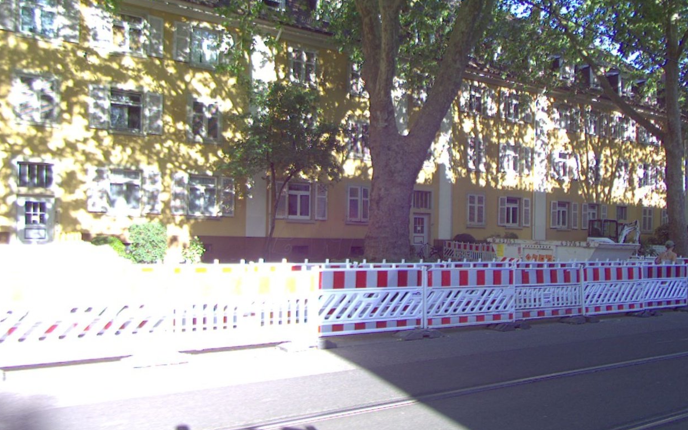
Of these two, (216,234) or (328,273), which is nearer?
(328,273)

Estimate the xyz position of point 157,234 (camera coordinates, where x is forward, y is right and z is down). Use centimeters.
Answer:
(1851, -640, 66)

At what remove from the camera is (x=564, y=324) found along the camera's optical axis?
31.3 ft

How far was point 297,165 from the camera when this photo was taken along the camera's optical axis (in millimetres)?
19966

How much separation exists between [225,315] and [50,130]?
1411cm

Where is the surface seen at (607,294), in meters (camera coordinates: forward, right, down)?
(11.67, 5.52, 1.61)

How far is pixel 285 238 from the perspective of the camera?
948 inches

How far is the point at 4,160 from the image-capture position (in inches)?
722

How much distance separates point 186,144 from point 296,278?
15.5 metres

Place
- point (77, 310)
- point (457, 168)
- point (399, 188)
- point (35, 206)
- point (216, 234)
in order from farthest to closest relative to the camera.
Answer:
point (457, 168)
point (216, 234)
point (35, 206)
point (399, 188)
point (77, 310)

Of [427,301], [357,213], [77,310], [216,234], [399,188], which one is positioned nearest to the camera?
[77,310]

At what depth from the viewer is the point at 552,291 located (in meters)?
12.8

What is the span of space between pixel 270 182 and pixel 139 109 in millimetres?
5716

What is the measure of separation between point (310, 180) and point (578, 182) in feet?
64.1

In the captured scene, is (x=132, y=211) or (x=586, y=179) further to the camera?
(x=586, y=179)

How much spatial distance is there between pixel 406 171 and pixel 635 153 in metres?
32.3

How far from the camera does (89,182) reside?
19726mm

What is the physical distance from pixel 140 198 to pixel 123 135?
2.34 meters

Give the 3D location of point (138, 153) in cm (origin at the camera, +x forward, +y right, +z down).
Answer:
(2071, -789, -225)

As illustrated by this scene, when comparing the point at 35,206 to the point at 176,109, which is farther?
the point at 176,109

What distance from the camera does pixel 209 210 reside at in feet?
72.8

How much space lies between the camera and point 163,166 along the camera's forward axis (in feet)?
69.6

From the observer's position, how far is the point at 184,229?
2162cm
